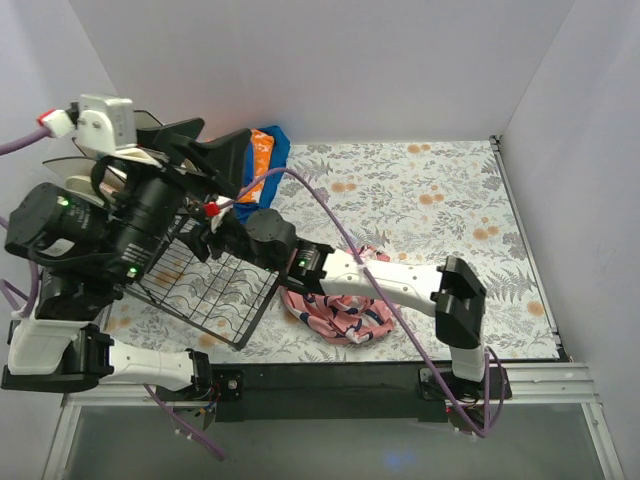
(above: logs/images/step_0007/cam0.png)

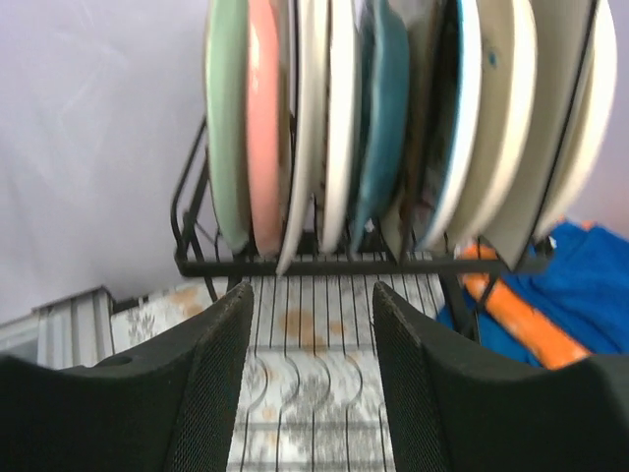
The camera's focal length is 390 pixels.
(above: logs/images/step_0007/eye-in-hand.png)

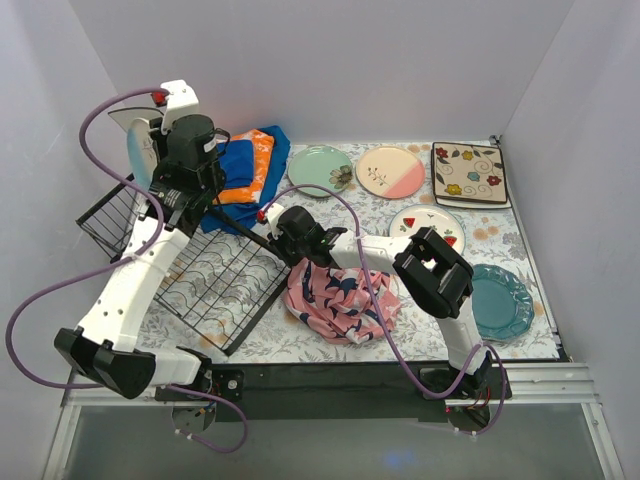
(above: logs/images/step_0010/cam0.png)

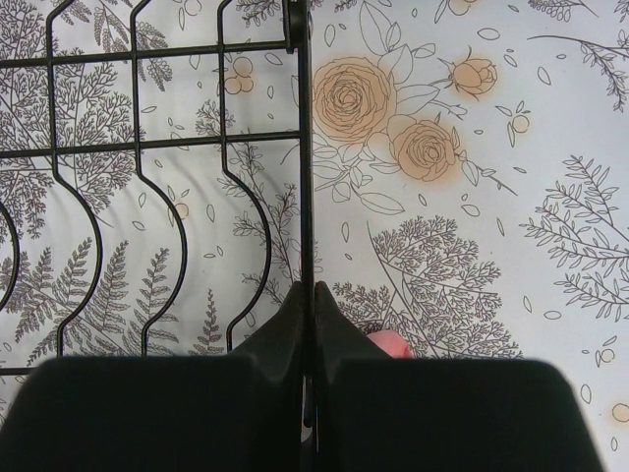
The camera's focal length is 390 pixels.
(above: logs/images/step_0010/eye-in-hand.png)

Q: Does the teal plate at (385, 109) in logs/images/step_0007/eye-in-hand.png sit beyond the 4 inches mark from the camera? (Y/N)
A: Y
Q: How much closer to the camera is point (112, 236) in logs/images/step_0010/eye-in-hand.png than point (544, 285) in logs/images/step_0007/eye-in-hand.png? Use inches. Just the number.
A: 10.6
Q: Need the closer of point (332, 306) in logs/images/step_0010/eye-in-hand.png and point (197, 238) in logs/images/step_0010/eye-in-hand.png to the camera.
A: point (332, 306) in logs/images/step_0010/eye-in-hand.png
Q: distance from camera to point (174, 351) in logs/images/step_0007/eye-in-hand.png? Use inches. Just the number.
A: 3.2
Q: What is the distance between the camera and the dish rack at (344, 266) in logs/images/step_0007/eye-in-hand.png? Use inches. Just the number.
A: 10.3
